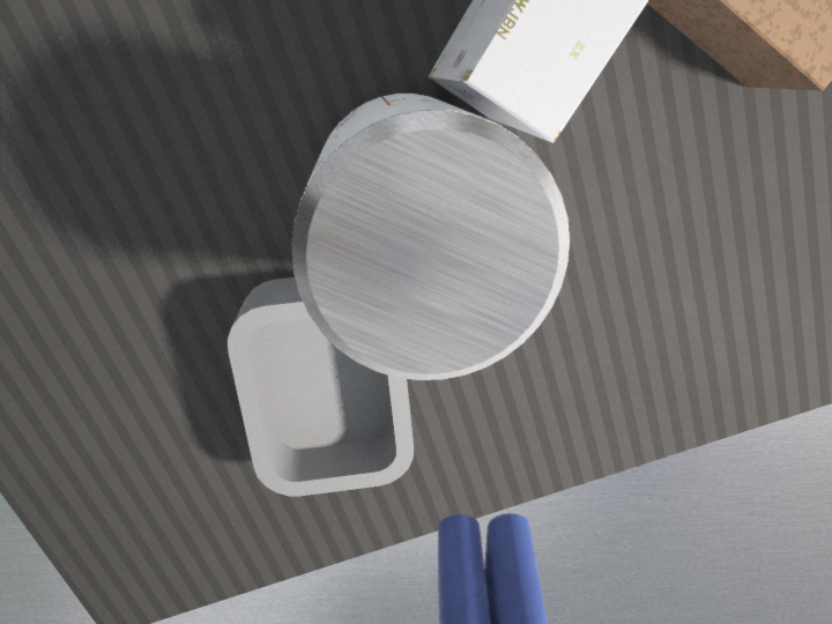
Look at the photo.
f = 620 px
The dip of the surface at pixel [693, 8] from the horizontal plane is 90 degrees.
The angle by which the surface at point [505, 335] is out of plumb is 90 degrees.
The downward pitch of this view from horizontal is 68 degrees.
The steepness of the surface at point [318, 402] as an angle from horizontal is 0 degrees.
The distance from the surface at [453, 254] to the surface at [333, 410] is 152 mm.
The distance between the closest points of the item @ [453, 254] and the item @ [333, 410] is 4 mm.
